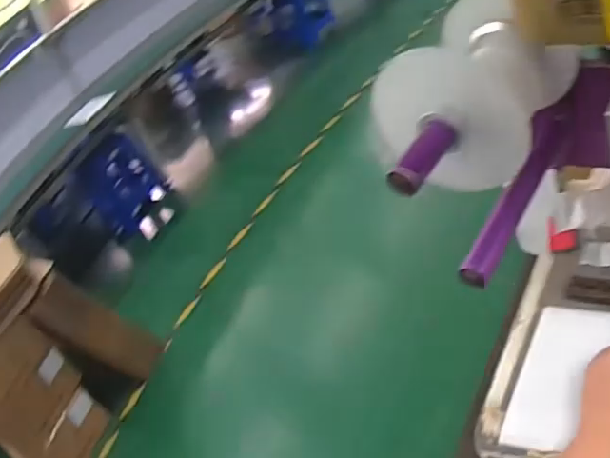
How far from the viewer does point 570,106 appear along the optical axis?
0.580 metres

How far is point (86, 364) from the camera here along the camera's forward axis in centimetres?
207.0

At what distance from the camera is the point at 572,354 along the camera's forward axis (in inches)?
22.20

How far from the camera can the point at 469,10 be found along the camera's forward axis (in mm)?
563

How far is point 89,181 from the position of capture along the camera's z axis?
3027 millimetres
